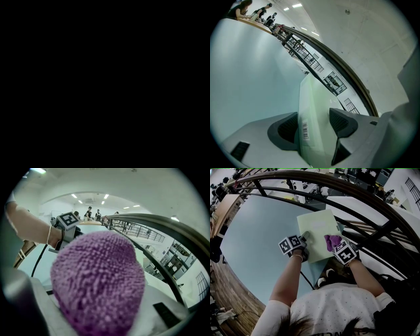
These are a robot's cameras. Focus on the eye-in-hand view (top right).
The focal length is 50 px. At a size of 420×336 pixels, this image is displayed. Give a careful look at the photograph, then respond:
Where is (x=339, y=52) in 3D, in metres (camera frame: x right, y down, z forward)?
(2.030, -2.639, 3.668)

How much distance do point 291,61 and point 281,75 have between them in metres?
0.207

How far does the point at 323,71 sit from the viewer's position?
6.820m

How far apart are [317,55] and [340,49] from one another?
2579 millimetres

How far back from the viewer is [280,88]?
12.9cm

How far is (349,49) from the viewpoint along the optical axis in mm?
2633

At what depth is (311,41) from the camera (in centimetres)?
40.6

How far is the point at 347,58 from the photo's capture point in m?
3.517

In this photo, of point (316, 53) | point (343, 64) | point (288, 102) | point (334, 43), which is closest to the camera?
point (288, 102)

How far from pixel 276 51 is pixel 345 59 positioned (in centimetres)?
500.1

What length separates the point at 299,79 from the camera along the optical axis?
24.8 cm

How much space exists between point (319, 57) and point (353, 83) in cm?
561.9

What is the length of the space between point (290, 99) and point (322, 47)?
45.0cm

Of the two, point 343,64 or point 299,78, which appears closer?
point 299,78

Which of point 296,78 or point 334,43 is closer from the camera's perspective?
point 296,78

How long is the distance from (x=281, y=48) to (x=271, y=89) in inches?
17.70

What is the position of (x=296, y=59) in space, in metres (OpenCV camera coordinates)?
(-1.220, -1.632, 3.079)

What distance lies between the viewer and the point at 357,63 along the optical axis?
3006 mm

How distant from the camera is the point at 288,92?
14.3cm

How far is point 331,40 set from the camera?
296.6 centimetres

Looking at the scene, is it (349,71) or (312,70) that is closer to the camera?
(349,71)

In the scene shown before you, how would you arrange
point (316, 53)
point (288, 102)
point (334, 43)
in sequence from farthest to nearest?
point (316, 53) > point (334, 43) > point (288, 102)

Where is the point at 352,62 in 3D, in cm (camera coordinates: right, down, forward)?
(297.6, -172.2, 341.7)
